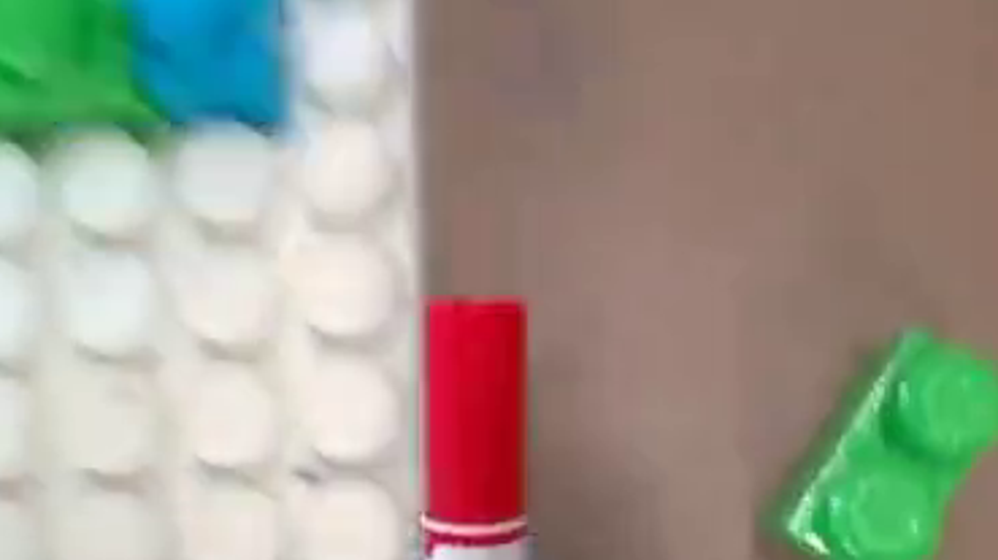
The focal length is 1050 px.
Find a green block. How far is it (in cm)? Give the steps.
Pixel: (866, 501)
Edges: (835, 417), (952, 495)
Apparent size = sqrt((952 - 835)**2 + (495 - 417)**2) = 141 px
Actual size ~ 3.5 cm
Depth = focal length * actual size / apparent size = 1050 * 3.5 / 141 = 26.1 cm
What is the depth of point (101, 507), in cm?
26.1
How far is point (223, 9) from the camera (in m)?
0.239
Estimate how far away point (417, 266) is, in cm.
30.5
